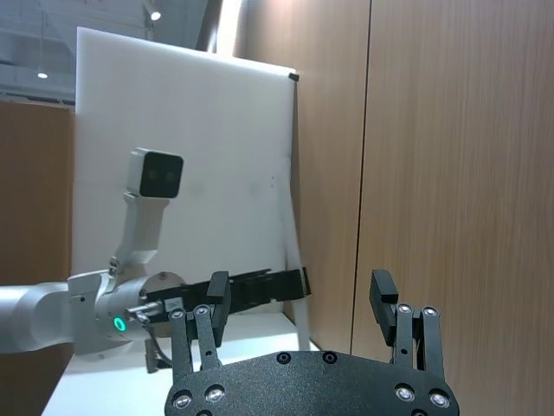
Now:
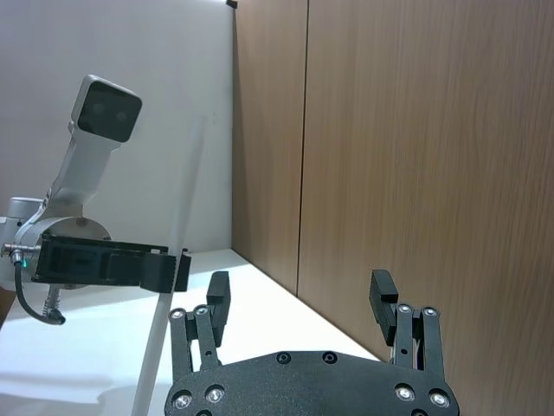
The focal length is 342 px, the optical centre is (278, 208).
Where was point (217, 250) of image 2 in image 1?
[268, 313]
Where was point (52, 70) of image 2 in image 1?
[132, 140]
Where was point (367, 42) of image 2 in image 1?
[427, 120]
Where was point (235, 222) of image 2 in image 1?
hidden
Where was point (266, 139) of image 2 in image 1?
[321, 206]
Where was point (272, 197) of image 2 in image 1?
[326, 265]
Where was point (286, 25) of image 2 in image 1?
[344, 99]
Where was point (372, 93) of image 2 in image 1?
[433, 170]
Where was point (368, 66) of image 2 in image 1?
[428, 143]
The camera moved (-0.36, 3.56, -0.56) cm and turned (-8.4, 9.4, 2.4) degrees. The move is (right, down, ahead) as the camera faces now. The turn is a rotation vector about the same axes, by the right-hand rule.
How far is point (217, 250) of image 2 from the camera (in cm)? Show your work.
In image 1: (268, 313)
Lens distortion: small
With the camera's turn undone = (268, 313) rotated by (8.4, -9.4, -2.4) degrees = (216, 263)
Parallax in y = 263 − 250 = 13 px
Pixels from centre = 263 − 208 = 55 px
Depth = (focal length × move down − pixels from centre × move ahead) / parallax = (342 × 3.56 − 55 × (-0.56)) / 13 = (1217.52 − (-30.8)) / 13 = 1248.32 / 13 = 96.0 cm
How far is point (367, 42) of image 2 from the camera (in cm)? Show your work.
In image 1: (427, 120)
Lens distortion: small
With the camera's turn undone = (427, 120) rotated by (8.4, -9.4, -2.4) degrees = (365, 66)
Parallax in y = 66 − 42 = 24 px
Pixels from centre = 66 − 208 = -142 px
Depth = (focal length × move down − pixels from centre × move ahead) / parallax = (342 × 3.56 − (-142) × (-0.56)) / 24 = (1217.52 − 79.52) / 24 = 1138 / 24 = 47.4 cm
